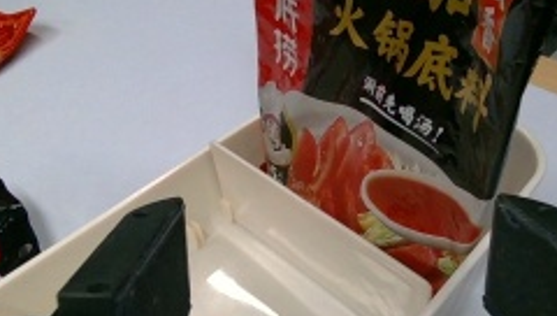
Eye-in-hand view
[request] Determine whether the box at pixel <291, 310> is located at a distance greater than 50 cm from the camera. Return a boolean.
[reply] False
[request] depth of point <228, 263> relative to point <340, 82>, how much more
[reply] 6.0 cm.
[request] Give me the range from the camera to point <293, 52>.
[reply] 22.0 cm.
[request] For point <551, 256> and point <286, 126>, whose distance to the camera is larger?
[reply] Point <286, 126>.
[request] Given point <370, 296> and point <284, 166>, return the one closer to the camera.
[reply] Point <370, 296>.
